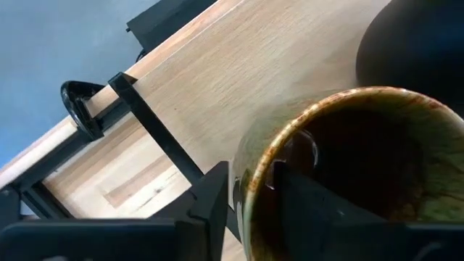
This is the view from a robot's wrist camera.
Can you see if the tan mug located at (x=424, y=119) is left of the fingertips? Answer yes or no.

No

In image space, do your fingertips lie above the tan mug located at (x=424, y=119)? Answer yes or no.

No

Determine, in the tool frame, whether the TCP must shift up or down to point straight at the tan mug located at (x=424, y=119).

Up

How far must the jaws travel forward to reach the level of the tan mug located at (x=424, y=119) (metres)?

Roughly 0.005 metres

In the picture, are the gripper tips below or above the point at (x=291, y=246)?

Above

